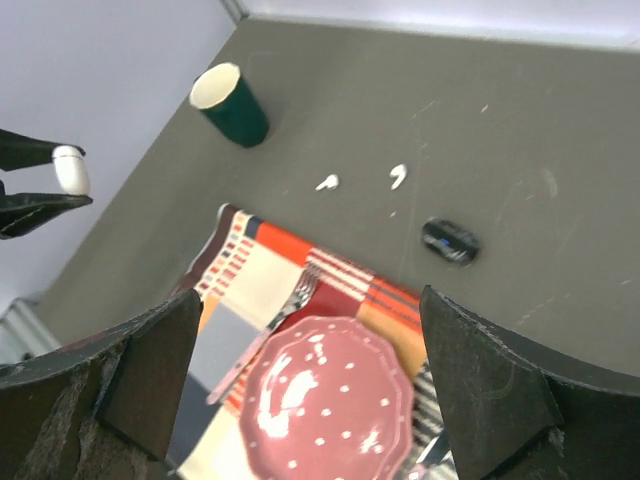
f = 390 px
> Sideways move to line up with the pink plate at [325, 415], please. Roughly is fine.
right: 0.01 metres
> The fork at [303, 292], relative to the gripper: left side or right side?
left
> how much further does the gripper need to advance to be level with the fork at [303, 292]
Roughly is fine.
0.19 metres
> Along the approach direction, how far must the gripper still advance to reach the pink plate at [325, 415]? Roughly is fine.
0.05 metres
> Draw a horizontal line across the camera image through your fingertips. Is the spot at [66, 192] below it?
no
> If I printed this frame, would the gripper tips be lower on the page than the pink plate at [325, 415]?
no
